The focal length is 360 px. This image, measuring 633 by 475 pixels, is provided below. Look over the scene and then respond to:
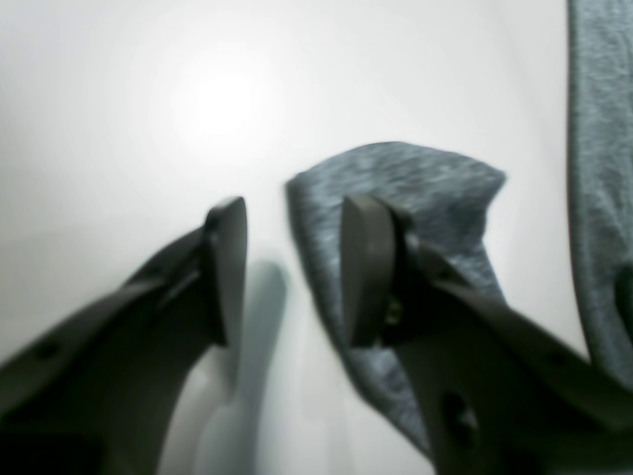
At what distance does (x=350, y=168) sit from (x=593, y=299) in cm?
22.5

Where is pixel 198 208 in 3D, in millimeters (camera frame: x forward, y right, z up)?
(129, -43, 10)

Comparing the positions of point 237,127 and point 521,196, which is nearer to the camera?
point 237,127

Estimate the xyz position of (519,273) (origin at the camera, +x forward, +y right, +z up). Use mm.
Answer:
(222, 122, -22)

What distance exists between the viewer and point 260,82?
14.0 cm

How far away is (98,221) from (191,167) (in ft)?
0.118

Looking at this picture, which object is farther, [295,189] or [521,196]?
[521,196]

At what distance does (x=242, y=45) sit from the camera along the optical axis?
0.449 feet

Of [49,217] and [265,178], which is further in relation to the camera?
[265,178]

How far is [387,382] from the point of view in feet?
0.554

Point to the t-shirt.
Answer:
(397, 192)

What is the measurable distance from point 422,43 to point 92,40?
0.484ft

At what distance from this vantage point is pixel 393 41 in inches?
6.81

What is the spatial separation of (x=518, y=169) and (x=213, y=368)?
20.4 cm

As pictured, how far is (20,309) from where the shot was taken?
0.103 metres

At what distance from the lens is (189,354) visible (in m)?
0.089

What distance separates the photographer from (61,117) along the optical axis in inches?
4.28

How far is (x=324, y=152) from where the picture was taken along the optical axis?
155mm
